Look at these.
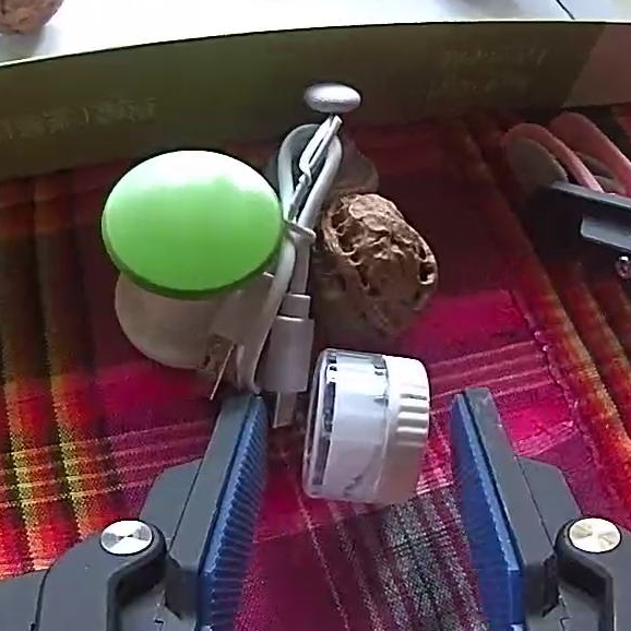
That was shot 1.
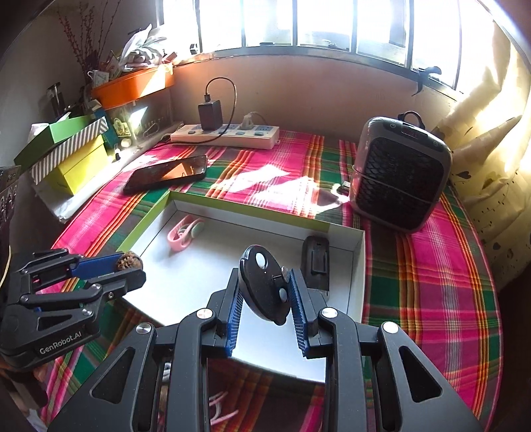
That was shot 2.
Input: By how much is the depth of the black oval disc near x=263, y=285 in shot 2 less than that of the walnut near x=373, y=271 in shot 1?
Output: 0.024 m
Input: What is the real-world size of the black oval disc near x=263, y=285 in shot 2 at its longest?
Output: 0.041 m
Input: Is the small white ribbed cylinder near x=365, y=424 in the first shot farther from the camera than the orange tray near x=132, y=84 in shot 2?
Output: no
